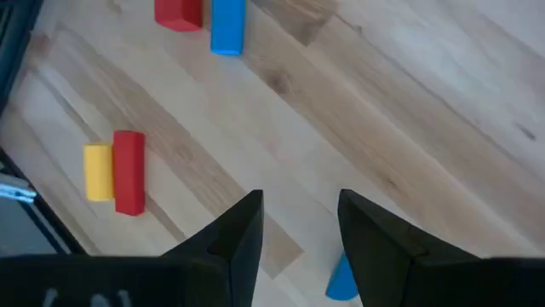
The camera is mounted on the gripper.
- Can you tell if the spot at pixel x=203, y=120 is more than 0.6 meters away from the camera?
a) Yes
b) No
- b
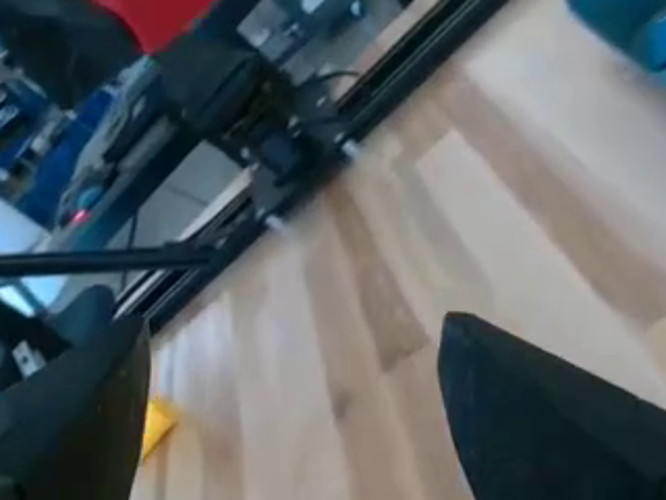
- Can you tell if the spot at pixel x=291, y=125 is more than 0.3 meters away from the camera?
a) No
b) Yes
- b
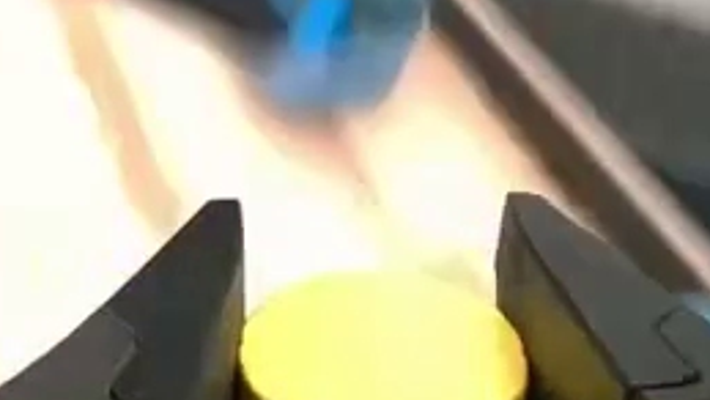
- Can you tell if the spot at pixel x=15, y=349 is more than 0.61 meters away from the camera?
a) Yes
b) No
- b
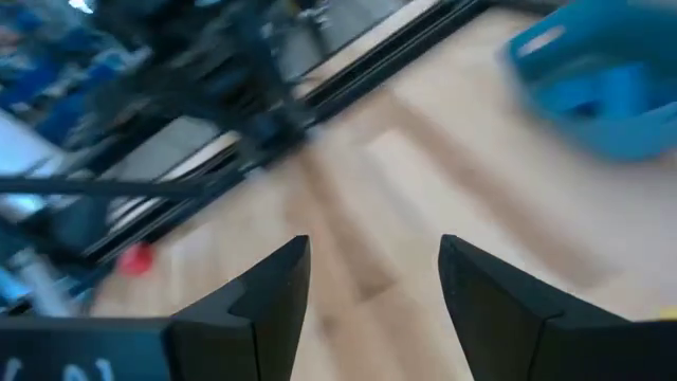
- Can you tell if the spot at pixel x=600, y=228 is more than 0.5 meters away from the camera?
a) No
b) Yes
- a
